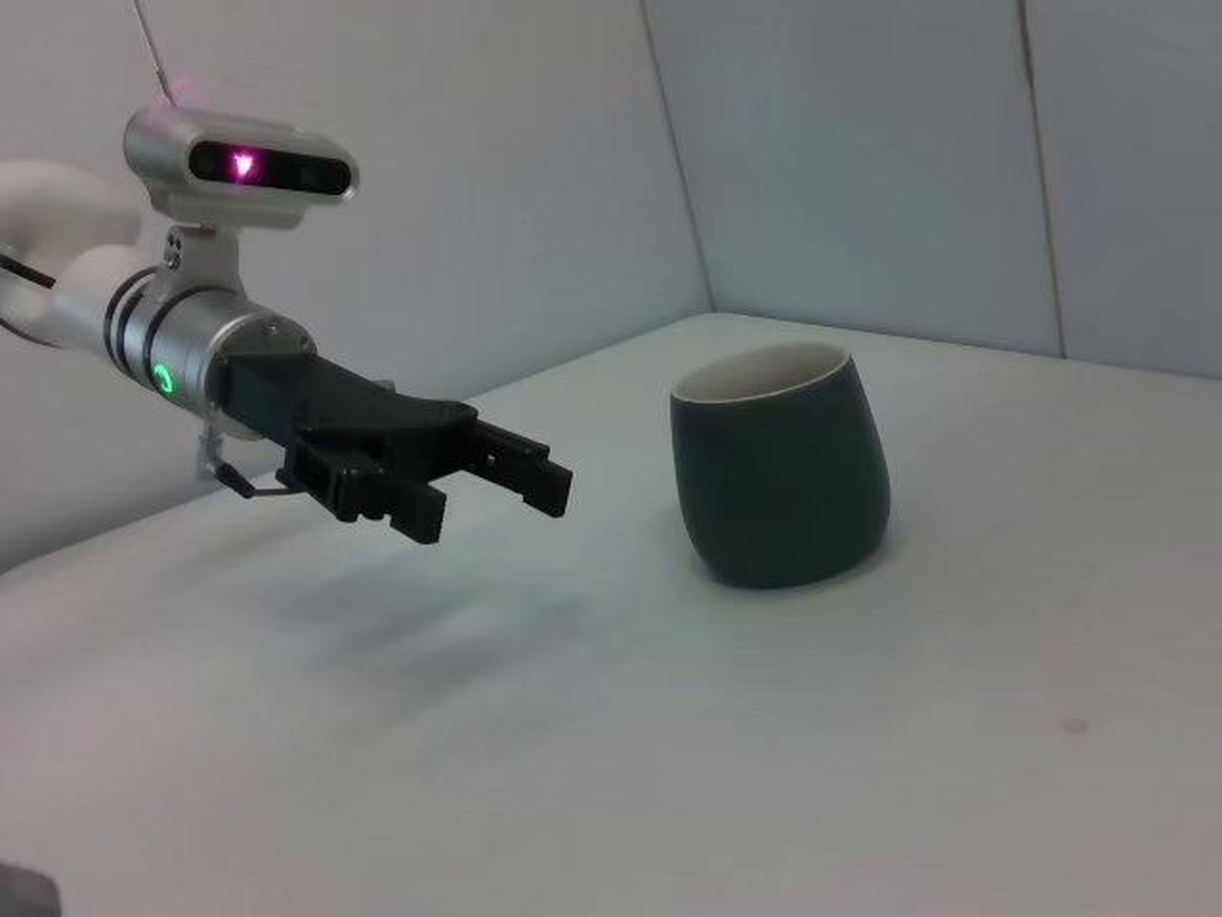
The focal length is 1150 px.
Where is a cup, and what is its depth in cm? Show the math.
Pixel: (778, 449)
Opposite edges: (679, 490), (880, 445)
Size in pixels = √((880 - 679)² + (490 - 445)²) = 206 px
Real size ≈ 9.0 cm
Depth = focal length × real size / size in pixels = 1150 × 9.0 / 206 = 50.2 cm
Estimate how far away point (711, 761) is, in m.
0.396
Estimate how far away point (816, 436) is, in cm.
47.7
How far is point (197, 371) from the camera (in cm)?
48.7
